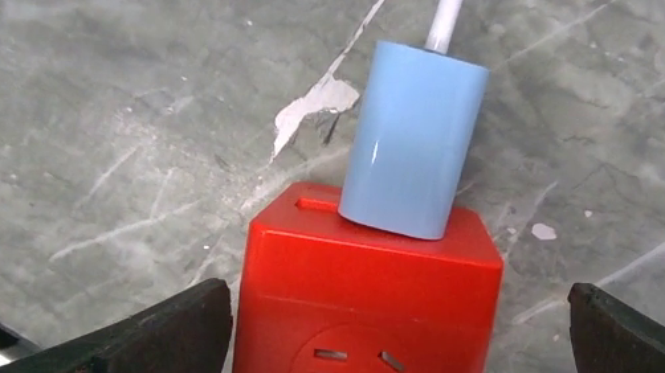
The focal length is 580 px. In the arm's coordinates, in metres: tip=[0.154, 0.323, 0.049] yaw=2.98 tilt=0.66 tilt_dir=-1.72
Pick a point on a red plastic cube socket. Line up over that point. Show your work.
Red plastic cube socket: pixel (368, 300)
Spot straight below the gripper: (397, 294)
Error right in the image: about -0.005 m
Error up in the image: about 0.005 m
Image right, in the arm's axes = (cos(yaw), sin(yaw)) = (cos(2.98), sin(2.98)) = (-0.987, 0.161)
Image up, in the arm's axes = (-sin(yaw), cos(yaw)) = (-0.161, -0.987)
Move = error right * image right + error up * image up = -0.005 * (-0.987, 0.161) + 0.005 * (-0.161, -0.987) = (0.004, -0.006) m
Target = tip + move = (0.154, 0.323) + (0.004, -0.006) = (0.158, 0.317) m
Length of the move = sqrt(0.004^2 + (-0.006)^2) = 0.007 m
Lined up to begin with (within 0.02 m)? 0.007 < 0.02, so yes
